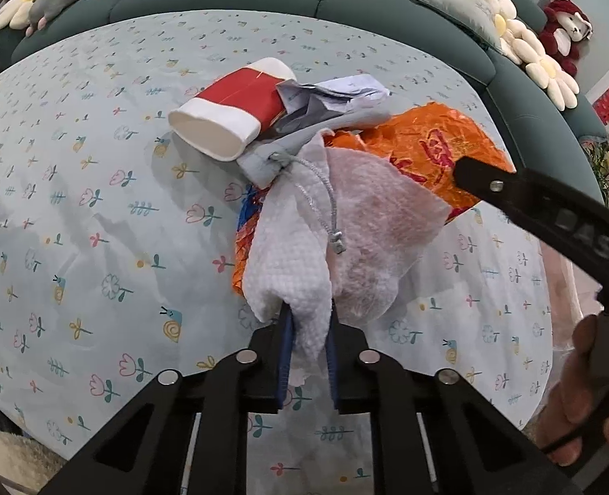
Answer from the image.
Prompt: Give the 3D distance separating the orange foil wrapper @ x=425, y=142 and the white paper towel @ x=291, y=269.
A) 0.11 m
B) 0.17 m
Response: A

Prompt: Say the depth of the orange foil wrapper @ x=425, y=142.
A) 0.21 m
B) 0.32 m
C) 0.13 m
Response: C

Prompt: Estimate the true distance between point x=251, y=162 and the flowered tablecloth @ x=96, y=218.
A) 0.22 m
B) 0.38 m
C) 0.12 m
D) 0.67 m
Response: C

Prompt: the depth at the white paper towel @ x=291, y=269?
A) 0.22 m
B) 0.11 m
C) 0.94 m
D) 0.46 m
Response: B

Prompt: From the camera, how far is the grey drawstring pouch @ x=264, y=163?
A) 0.45 m
B) 0.30 m
C) 0.20 m
D) 0.14 m
Response: D

Prompt: camera to the flowered tablecloth @ x=96, y=218 distance pls
A) 0.04 m
B) 0.26 m
C) 0.14 m
D) 0.08 m
Response: C

